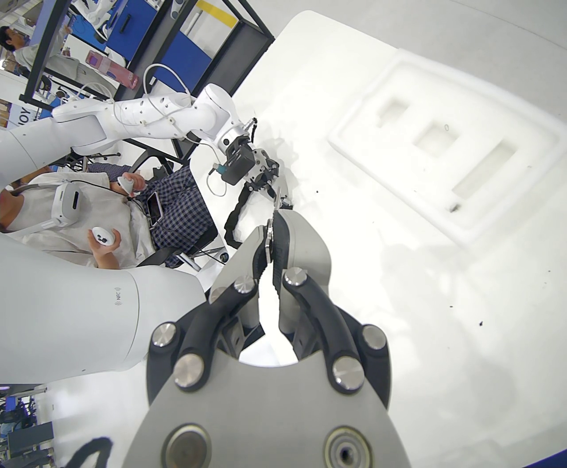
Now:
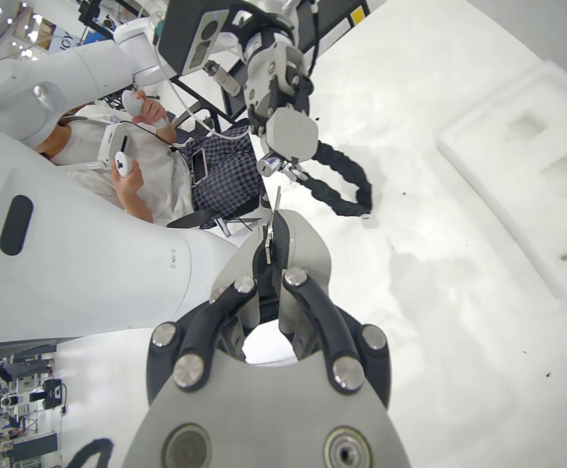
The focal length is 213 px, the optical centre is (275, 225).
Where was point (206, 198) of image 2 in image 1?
[164, 237]
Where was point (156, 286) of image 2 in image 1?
[103, 324]
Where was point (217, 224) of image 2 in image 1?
[183, 261]
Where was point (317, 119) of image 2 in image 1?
hidden
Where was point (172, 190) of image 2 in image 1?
[131, 235]
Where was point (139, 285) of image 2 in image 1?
[85, 326]
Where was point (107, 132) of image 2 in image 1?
[58, 192]
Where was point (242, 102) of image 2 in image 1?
[190, 142]
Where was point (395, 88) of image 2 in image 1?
[295, 106]
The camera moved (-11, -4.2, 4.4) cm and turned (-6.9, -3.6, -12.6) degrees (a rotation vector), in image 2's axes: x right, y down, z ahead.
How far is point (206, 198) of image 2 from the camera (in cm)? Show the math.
Same point in image 1: (164, 237)
Lens distortion: small
Without the rotation = (164, 237) rotated by (6.9, 3.6, 12.6) degrees = (183, 189)
Shift in x = 183 − 206 = -23 px
Pixels from centre = 183 − 275 = -92 px
Depth = (focal length × move right − pixels from centre × move ahead) ÷ shift = (213 × (-11) − (-92) × 4.4) ÷ (-23) = (-2343 − (-404.8)) ÷ (-23) = -1938.2 ÷ (-23) = 84.3 cm
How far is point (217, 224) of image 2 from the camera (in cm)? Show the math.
Same point in image 1: (183, 261)
Lens distortion: small
Without the rotation = (183, 261) rotated by (6.9, 3.6, 12.6) degrees = (196, 216)
Shift in x = 196 − 217 = -21 px
Pixels from centre = 196 − 275 = -79 px
Depth = (focal length × move right − pixels from centre × move ahead) ÷ shift = (213 × (-11) − (-79) × 4.4) ÷ (-21) = (-2343 − (-347.6)) ÷ (-21) = -1995.4 ÷ (-21) = 95.0 cm
